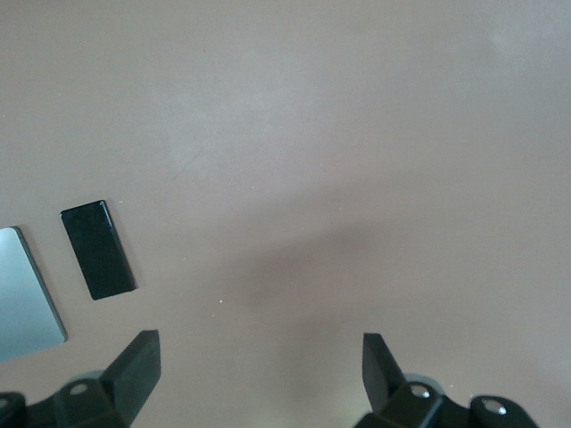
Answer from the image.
Input: Tell me the distance from the viewpoint to the point at (70, 406). In cm, please.
Output: Roughly 9.8 centimetres
Input: What's the camera's distance to the phone seen at (97, 249), in cm?
Output: Roughly 56.0 centimetres
Input: Could you tell me how far apart the point at (552, 25) and the phone seen at (97, 249) really are, in cm?
Output: Roughly 82.1 centimetres
Input: Estimate the camera's range to the point at (366, 160). In cm, please.
Output: Roughly 57.0 centimetres
Input: Tell me which of the point at (281, 93) and the point at (315, 411) sits nearer to the lens.
Output: The point at (281, 93)
Input: Depth of the point at (33, 24) from the viewer, in cm?
Output: Roughly 50.1 centimetres
Input: Estimate the distance between the camera and the point at (552, 25). In cm, please.
Output: Roughly 55.3 centimetres
